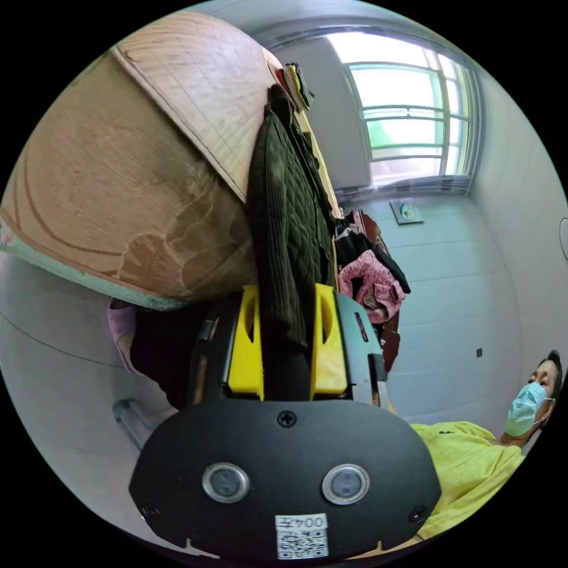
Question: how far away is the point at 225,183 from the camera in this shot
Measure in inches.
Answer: 4.4

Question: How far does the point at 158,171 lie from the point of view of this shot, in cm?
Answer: 7.3

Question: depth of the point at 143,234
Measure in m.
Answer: 0.098

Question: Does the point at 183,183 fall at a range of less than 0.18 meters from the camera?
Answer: Yes

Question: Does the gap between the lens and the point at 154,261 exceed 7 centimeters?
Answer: Yes

